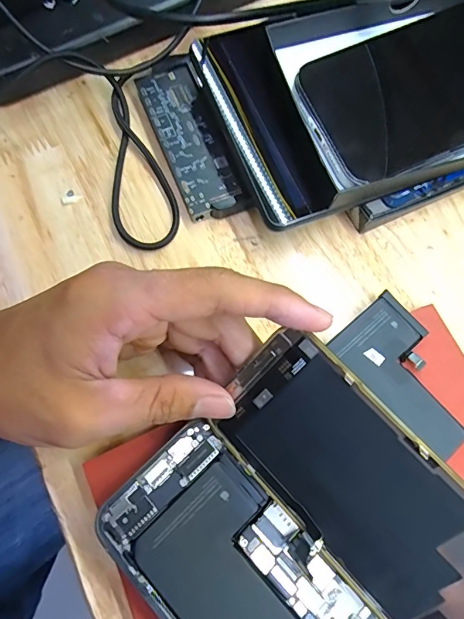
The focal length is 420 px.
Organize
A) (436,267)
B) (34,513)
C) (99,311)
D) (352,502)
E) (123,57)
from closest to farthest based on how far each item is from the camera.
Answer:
(99,311), (352,502), (436,267), (123,57), (34,513)

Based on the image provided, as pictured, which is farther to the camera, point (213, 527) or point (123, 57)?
point (123, 57)

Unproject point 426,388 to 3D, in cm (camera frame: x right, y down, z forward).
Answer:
(9.6, 3.9, 20.9)

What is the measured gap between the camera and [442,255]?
240 millimetres

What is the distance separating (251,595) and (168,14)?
1.020 ft

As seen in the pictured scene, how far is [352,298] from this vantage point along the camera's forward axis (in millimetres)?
232

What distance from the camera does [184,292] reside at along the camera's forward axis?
14.9 cm

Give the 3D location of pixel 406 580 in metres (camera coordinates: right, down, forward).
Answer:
(0.068, 0.106, 0.166)

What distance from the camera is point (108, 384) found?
16.3cm

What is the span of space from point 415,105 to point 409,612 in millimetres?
272

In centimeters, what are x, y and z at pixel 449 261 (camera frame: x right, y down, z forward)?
(12.3, -2.7, 23.9)

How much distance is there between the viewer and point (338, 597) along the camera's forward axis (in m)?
0.178

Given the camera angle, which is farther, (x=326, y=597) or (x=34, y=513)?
(x=34, y=513)

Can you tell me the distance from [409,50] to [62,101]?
20.8 centimetres

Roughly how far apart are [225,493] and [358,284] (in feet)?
0.422

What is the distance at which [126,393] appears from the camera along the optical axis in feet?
0.542

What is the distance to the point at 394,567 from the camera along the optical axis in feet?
0.548

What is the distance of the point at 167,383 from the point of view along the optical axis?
0.173 meters

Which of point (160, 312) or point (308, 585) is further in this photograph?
point (308, 585)

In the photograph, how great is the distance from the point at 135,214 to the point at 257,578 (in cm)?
19.0

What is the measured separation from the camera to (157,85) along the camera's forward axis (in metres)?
0.255

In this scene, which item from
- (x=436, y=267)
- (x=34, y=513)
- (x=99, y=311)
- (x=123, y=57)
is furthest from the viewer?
(x=34, y=513)

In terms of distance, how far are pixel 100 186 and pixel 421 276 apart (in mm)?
190
